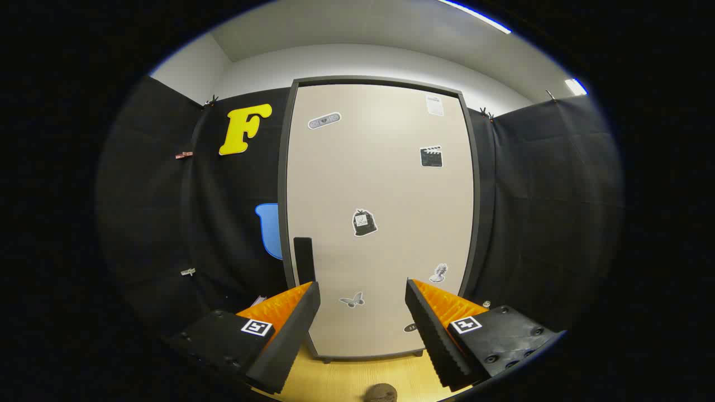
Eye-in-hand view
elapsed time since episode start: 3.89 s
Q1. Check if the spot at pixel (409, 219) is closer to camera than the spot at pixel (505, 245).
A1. Yes

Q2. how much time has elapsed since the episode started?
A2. 3.89 s have elapsed since the episode started.

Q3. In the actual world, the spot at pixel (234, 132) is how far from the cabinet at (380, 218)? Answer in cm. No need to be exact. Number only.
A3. 88

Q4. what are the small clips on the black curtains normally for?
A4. They're normally used to hold fabric or other light items in place.

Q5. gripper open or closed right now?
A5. It's open.

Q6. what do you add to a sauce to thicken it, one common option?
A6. A cornstarch slurry.

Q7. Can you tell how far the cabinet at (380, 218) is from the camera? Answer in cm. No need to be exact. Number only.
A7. 31

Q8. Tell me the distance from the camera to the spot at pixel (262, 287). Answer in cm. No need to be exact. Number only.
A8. 70

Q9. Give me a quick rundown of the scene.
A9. A tall beige panel with a dark frame and several stickers stands in the middle, with black curtains on both sides. A yellow letter F and a blue shape show up against the curtain on the left. Two gripper fingers with orange inner faces and square markers reach in from the bottom over a light wood-look floor.

